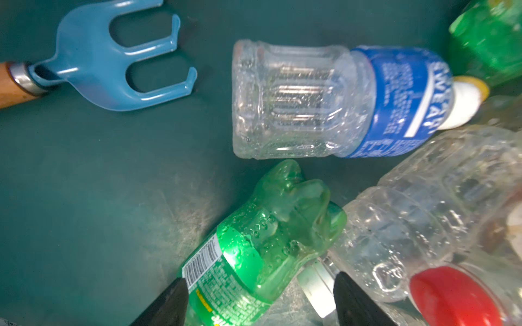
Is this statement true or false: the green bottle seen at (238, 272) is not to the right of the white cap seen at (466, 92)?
true
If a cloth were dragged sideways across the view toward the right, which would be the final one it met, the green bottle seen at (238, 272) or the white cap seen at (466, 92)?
the white cap
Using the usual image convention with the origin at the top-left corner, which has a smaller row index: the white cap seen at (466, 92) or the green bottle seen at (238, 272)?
the white cap
